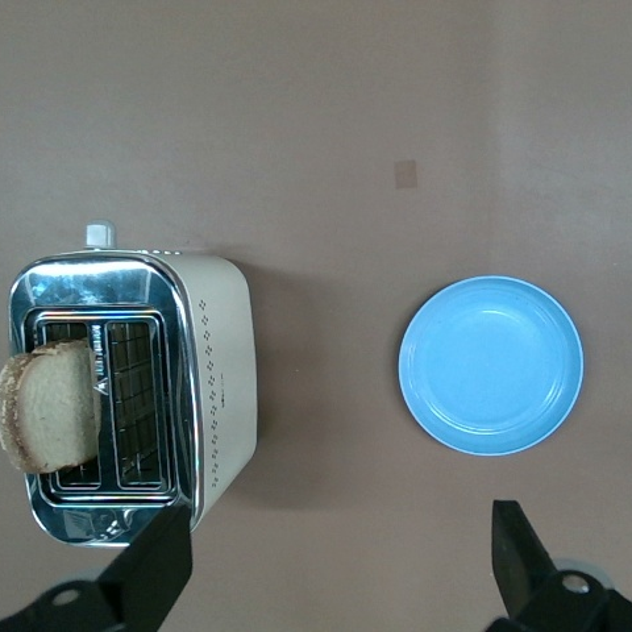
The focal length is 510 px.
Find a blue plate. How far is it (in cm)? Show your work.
Location: (491, 356)
Edges: (399, 366), (582, 366)
Span in the image = 582 - 399 = 183 px
Real span ≈ 19.7 cm
Distance = focal length × real span / span in the image = 510 × 19.7 / 183 = 54.9 cm
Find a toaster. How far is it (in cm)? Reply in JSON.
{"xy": [163, 316], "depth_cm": 40.1}
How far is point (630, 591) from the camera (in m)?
0.594
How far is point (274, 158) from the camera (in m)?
0.559
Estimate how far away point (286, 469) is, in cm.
59.8
